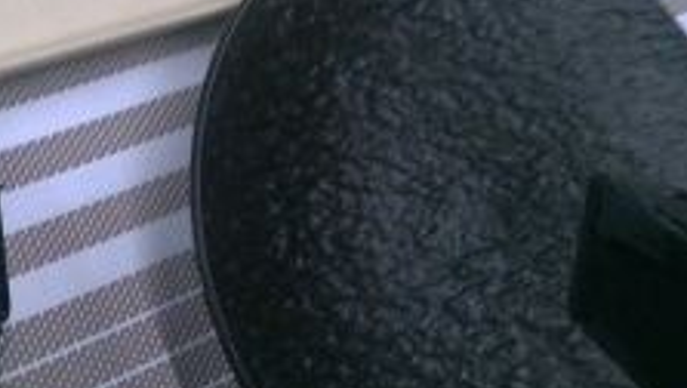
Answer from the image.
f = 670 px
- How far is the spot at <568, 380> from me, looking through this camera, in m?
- 0.225 metres
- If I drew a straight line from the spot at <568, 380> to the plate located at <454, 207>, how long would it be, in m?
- 0.063 metres
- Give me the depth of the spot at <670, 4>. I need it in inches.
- 12.0 inches
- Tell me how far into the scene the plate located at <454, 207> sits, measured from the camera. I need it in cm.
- 22.4 centimetres
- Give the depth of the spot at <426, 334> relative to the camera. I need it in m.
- 0.209 metres
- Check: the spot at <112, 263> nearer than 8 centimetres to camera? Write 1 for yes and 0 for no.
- 0
